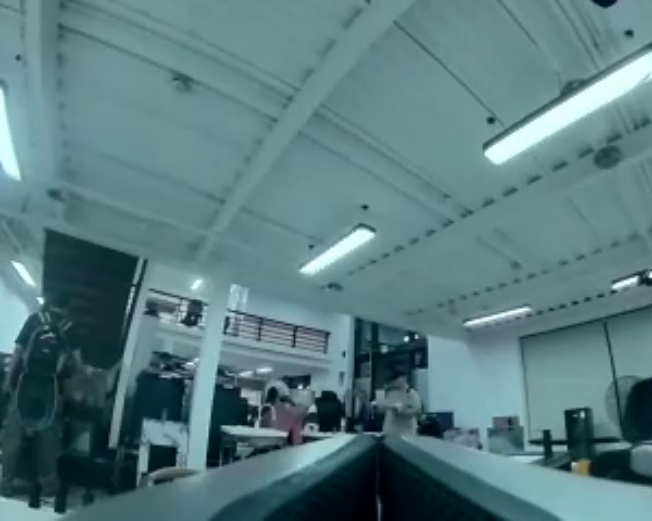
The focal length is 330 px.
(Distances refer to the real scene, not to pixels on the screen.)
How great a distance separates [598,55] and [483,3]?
2.568 feet

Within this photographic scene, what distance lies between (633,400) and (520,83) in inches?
73.31

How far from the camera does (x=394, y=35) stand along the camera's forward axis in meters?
1.564

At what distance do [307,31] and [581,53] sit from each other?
5.142ft

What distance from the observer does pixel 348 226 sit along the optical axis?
11.133 feet

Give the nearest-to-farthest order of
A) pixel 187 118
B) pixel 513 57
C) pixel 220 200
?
pixel 513 57, pixel 187 118, pixel 220 200

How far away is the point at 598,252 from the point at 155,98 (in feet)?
15.772

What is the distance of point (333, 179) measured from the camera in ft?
8.977

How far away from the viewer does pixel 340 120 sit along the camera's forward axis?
7.085 feet

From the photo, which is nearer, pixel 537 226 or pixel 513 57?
pixel 513 57

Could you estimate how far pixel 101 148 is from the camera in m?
2.577

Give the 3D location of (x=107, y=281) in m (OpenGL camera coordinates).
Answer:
(-3.043, -0.272, -4.207)

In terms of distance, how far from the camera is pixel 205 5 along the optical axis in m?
1.492

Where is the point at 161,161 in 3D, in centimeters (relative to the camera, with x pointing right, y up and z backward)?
(-144.7, 86.2, -271.7)

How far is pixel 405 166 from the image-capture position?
248.5cm

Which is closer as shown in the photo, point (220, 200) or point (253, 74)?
point (253, 74)

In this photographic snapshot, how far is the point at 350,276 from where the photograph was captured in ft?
14.455

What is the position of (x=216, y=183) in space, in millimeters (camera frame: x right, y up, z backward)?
(-1010, 704, -2937)

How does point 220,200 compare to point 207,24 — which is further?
point 220,200

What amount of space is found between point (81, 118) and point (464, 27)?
2814 millimetres

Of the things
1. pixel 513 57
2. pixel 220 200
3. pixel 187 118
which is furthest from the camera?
pixel 220 200

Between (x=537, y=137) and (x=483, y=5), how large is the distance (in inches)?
31.78

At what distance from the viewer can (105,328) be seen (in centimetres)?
424.4
